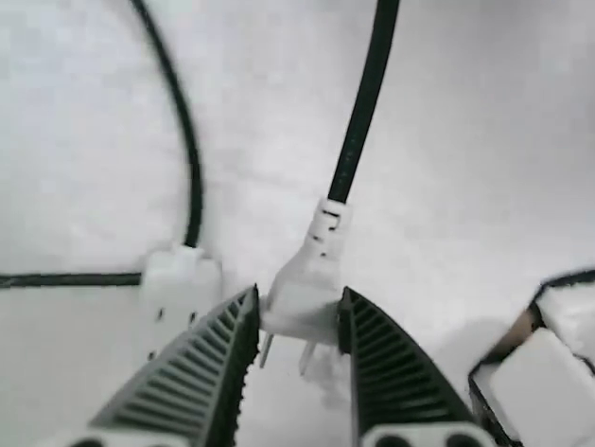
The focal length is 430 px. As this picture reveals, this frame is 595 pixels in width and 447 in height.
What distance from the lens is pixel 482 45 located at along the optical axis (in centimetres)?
15.9

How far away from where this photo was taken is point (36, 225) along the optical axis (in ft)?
0.55

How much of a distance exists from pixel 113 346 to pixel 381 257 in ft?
0.44

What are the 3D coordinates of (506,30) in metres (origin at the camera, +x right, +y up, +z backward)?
(0.076, 0.070, -0.158)

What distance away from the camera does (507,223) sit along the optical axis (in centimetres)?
20.6

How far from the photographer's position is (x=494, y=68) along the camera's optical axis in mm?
164

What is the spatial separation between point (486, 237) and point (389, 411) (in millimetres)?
147

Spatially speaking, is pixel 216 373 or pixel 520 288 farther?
pixel 520 288

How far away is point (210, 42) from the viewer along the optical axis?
0.14 m

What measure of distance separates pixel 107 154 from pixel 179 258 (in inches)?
1.92

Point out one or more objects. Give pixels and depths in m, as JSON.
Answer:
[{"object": "white table", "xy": [487, 139], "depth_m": 0.180}, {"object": "white socket block", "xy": [180, 282], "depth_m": 0.180}, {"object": "white two-prong plug", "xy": [312, 276], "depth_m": 0.123}]

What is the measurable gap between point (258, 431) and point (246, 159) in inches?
6.83

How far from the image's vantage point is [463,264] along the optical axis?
21.4 centimetres

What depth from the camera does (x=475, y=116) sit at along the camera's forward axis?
0.17 metres

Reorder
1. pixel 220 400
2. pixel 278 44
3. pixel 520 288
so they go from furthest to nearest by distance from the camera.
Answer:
pixel 520 288, pixel 278 44, pixel 220 400

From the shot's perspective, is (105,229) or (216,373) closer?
(216,373)

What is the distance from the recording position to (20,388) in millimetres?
213

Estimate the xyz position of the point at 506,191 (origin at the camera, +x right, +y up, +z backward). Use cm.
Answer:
(9.4, 1.4, -19.7)
